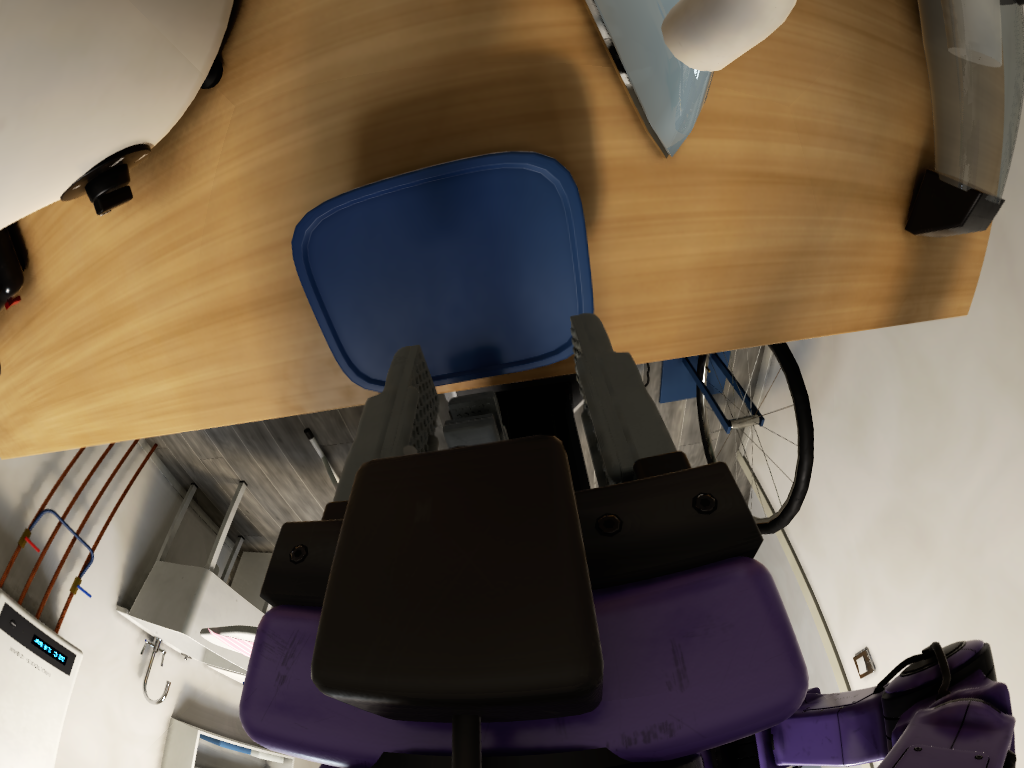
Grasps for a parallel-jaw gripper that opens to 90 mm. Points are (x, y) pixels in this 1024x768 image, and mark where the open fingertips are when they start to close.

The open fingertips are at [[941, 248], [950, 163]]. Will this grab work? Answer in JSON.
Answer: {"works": false, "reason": "slips"}

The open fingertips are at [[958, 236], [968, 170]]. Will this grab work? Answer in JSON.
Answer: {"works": true}

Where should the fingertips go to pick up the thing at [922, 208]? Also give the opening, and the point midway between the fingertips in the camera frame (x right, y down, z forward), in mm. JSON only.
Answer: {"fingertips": [[959, 235], [972, 173]], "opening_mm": 58, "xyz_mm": [383, -151, 164]}

